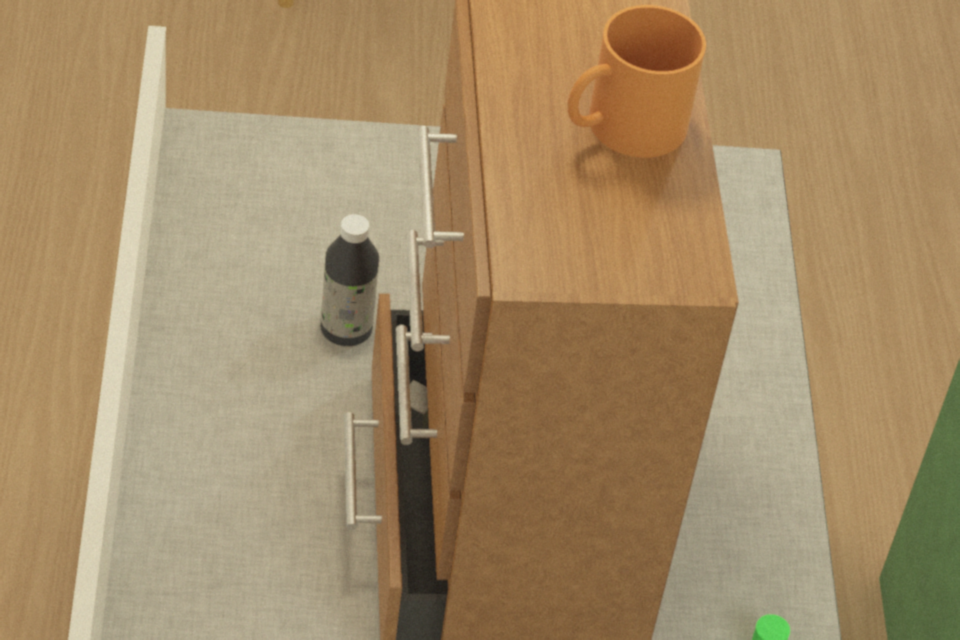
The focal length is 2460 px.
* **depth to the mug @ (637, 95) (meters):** 2.1
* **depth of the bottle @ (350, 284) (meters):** 2.7
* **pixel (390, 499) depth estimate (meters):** 2.4
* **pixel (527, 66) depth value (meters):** 2.2
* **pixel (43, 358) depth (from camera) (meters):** 3.8
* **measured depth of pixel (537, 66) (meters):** 2.2
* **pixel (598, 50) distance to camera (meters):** 2.3
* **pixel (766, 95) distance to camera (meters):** 4.4
